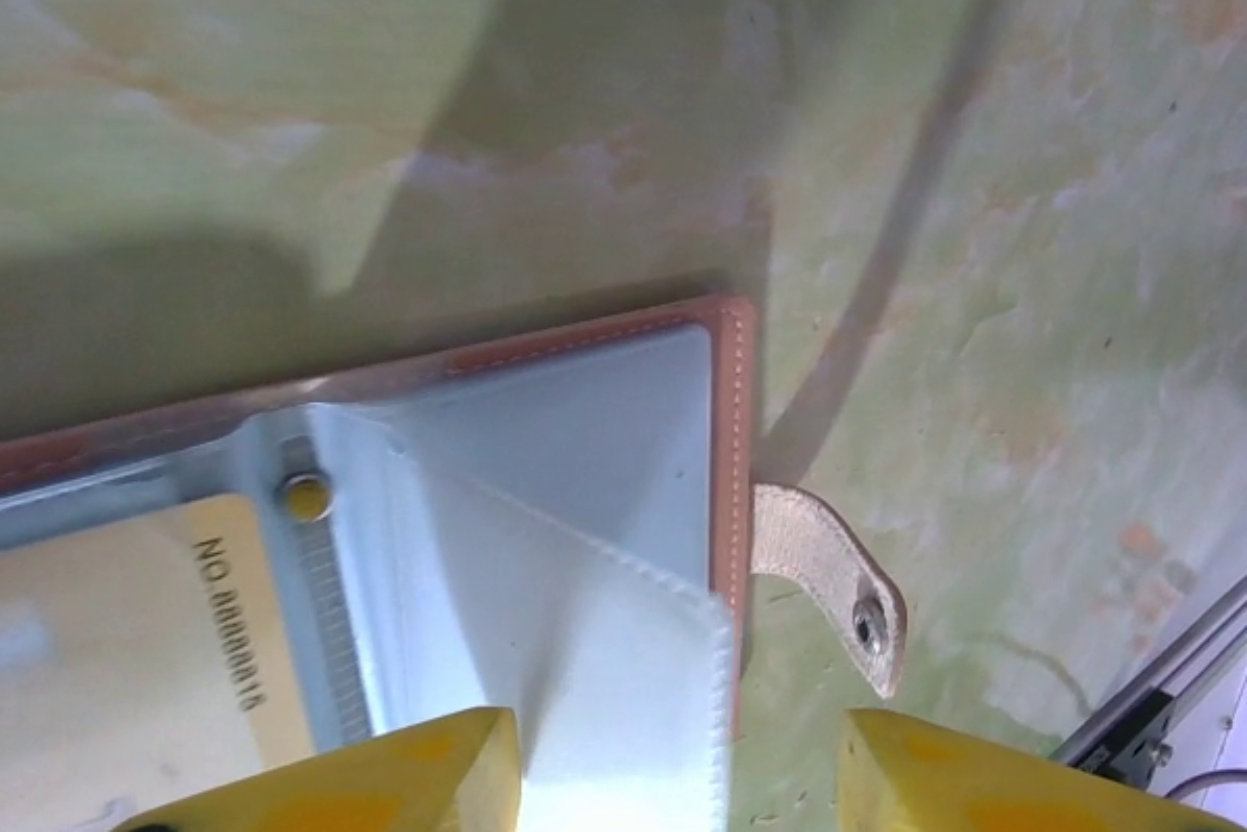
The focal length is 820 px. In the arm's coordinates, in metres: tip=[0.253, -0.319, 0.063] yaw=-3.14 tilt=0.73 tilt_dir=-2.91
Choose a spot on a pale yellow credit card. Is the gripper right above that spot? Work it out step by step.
Pale yellow credit card: pixel (151, 693)
Spot straight below the gripper: (471, 542)
Offset right in the image: about -0.047 m
Offset up in the image: about 0.000 m
Image right, in the arm's axes = (cos(yaw), sin(yaw)) = (cos(-3.14), sin(-3.14)) = (-1.000, -0.002)
Image up, in the arm's axes = (-sin(yaw), cos(yaw)) = (0.002, -1.000)
Move = offset right * image right + offset up * image up = -0.047 * (-1.000, -0.002) + 0.000 * (0.002, -1.000) = (0.047, 0.000) m
Target = tip + move = (0.253, -0.319) + (0.047, 0.000) = (0.300, -0.319) m
Length of the move = sqrt(0.047^2 + 0.000^2) = 0.047 m
Lined up (within 0.02 m)? 0.047 >= 0.02, so no
